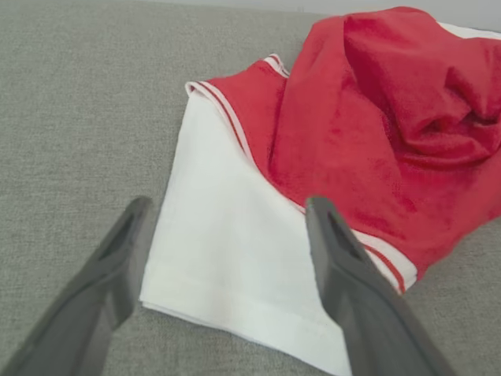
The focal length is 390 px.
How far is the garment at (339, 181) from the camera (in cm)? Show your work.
Physical size ≈ 16.6 cm
Edges: (180, 134), (480, 223)
Size in pixels = √((480 − 180)² + (223 − 134)²) = 313 px
Distance from the camera = focal length × physical size ÷ size in pixels = 390 × 16.6 ÷ 313 = 20.7 cm
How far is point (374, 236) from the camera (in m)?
0.183
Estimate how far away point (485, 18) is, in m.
0.604
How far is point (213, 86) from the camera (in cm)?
22.4
